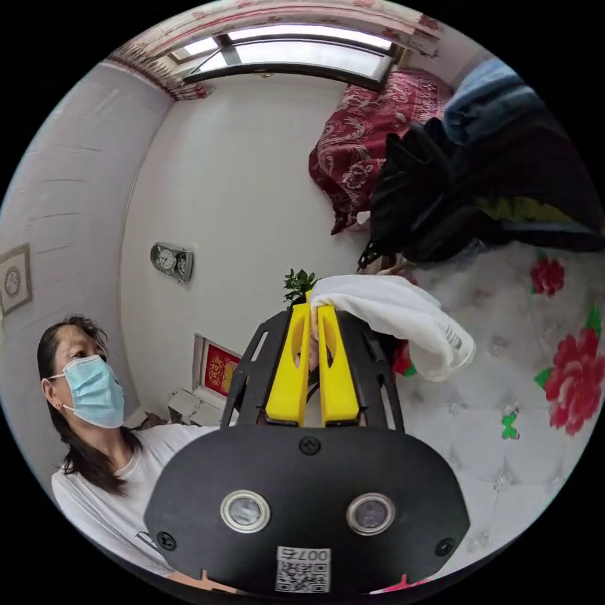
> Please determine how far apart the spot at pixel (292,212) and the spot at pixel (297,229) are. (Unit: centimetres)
12.9
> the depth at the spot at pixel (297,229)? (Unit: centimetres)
116.8
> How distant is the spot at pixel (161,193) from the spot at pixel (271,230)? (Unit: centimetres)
119.5
